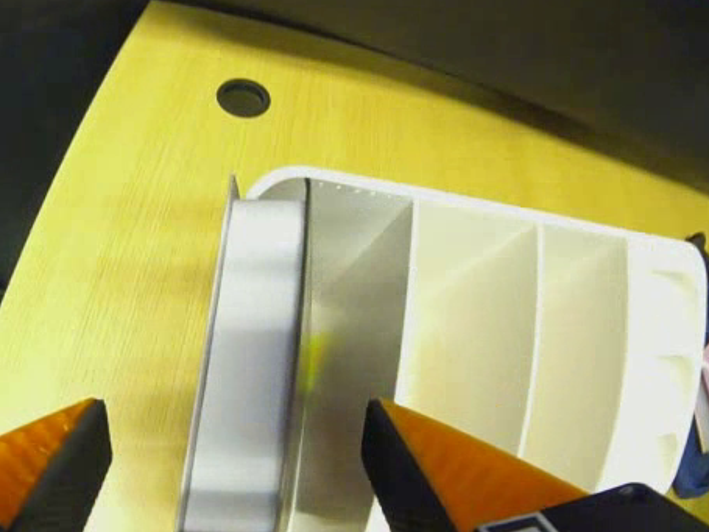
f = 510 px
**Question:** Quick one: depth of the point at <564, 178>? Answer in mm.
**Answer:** About 615mm

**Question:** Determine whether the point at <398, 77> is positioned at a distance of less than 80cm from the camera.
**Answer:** Yes

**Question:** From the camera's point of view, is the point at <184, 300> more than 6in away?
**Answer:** Yes

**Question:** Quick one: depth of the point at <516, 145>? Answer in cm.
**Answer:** About 60.4cm

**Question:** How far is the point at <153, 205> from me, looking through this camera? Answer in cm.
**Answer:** About 39.8cm

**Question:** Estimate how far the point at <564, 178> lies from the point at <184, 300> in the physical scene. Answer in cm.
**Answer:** About 50.3cm

